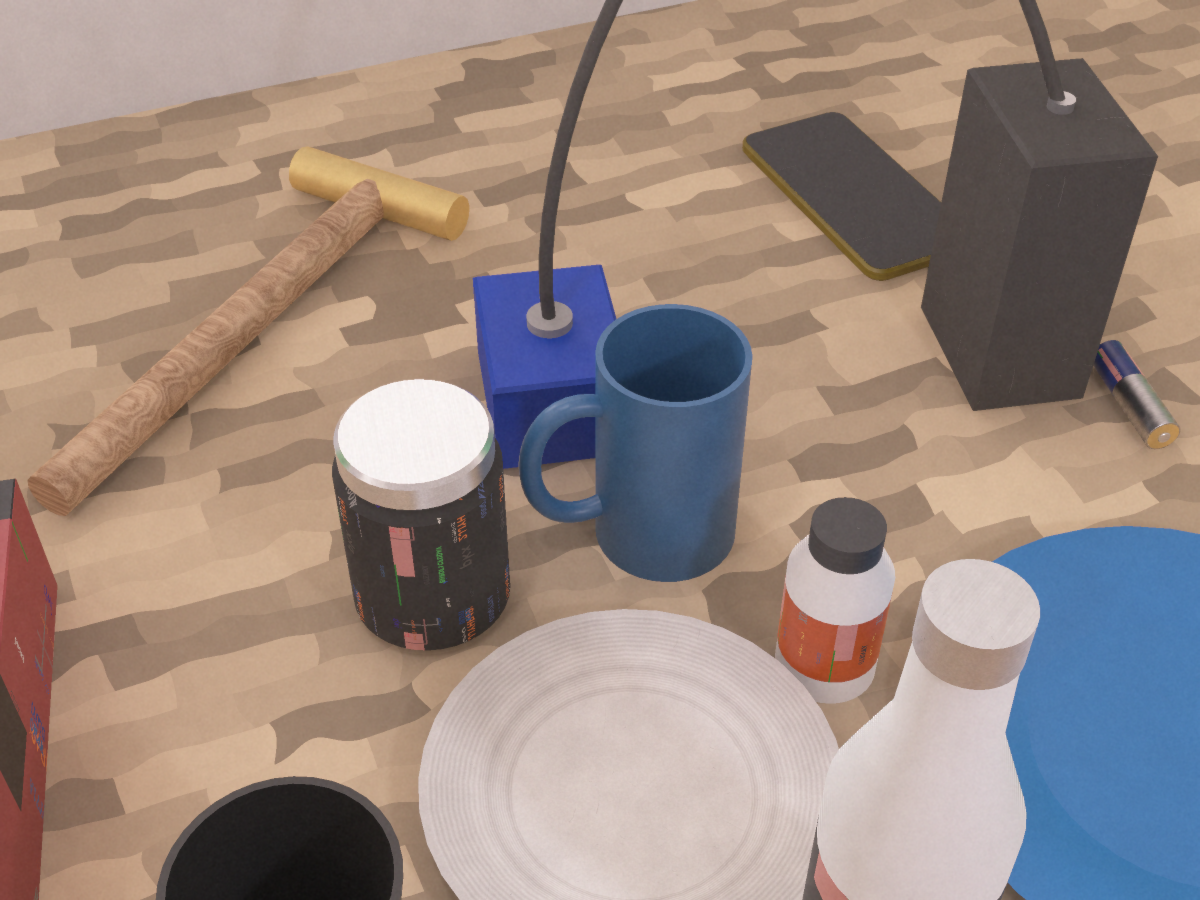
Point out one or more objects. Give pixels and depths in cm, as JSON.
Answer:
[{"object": "jar", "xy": [422, 513], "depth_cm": 60.1}, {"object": "hammer", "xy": [247, 313], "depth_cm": 79.5}]

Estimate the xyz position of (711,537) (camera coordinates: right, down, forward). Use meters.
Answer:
(0.051, 0.040, 0.680)

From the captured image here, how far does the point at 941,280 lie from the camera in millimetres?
796

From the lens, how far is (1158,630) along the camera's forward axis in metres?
0.668

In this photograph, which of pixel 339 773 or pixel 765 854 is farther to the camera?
pixel 339 773

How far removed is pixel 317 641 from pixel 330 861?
0.148 meters

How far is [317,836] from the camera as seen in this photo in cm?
52.9

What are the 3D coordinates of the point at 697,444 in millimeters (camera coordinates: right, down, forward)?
(41, -2, 632)

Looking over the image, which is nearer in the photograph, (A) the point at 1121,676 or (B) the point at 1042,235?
(A) the point at 1121,676

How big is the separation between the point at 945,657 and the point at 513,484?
0.379m

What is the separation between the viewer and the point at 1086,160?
0.672 m

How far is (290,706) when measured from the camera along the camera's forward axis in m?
0.643

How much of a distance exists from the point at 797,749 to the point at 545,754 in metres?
0.104

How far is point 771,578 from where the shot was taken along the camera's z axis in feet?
2.279

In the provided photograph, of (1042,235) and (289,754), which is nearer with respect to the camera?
(289,754)

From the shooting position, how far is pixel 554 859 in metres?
0.586

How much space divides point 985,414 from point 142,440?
0.427m

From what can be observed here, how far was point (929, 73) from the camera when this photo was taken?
1.013 m
